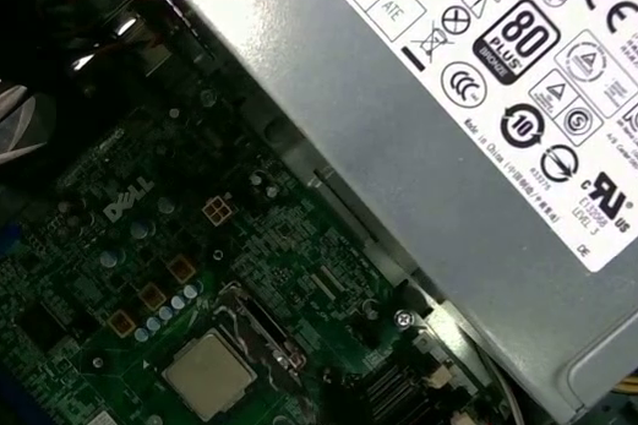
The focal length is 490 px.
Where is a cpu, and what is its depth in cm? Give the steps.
Location: (208, 374)
Endpoints: (184, 348), (235, 403)
Span in pixels = √((235 − 184)² + (403 − 348)²) = 75 px
Real span ≈ 3.5 cm
Distance from the camera = focal length × real span ÷ span in pixels = 490 × 3.5 ÷ 75 = 22.9 cm
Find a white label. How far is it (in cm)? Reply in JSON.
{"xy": [447, 88], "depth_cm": 7.6}
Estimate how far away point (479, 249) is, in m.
0.077
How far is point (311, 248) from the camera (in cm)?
22.0
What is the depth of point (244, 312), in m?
0.219
